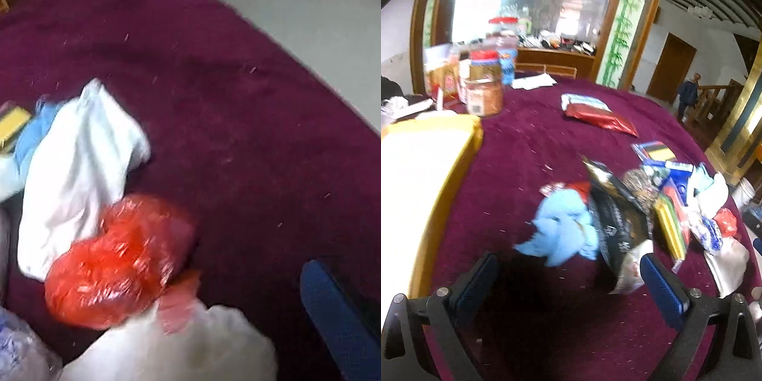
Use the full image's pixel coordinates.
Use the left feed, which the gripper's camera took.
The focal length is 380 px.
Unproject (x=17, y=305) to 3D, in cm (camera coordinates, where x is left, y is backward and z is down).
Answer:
(9.1, -18.2, 6.5)

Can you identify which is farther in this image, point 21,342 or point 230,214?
point 230,214

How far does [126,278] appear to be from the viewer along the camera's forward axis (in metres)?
0.14

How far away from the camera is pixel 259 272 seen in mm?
165

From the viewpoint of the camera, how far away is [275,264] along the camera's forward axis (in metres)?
0.17

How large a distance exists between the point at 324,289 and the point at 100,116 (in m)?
0.14

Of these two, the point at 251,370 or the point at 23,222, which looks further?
the point at 23,222

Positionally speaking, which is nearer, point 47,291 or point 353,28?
point 47,291

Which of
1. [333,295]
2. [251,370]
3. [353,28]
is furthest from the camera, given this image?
[353,28]

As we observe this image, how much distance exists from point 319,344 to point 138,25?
0.35m

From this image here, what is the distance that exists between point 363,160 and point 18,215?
209mm

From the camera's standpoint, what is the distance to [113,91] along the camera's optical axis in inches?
11.82

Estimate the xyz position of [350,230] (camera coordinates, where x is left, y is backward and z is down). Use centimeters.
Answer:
(-7.5, -16.5, 2.0)

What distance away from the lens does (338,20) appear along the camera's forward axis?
1.70m

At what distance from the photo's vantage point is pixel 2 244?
20.1 cm

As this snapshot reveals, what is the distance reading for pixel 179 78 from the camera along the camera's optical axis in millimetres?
283

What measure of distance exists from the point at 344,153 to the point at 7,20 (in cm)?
58.0

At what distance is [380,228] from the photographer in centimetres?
16.1

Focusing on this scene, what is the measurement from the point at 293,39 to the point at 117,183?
68.55 inches

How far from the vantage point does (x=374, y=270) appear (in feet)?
0.49

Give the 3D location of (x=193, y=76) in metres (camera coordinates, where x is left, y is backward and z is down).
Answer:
(-0.004, -0.276, -0.086)

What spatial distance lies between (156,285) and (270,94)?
0.493 ft

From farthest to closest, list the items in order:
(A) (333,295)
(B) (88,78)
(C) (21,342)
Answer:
1. (B) (88,78)
2. (C) (21,342)
3. (A) (333,295)
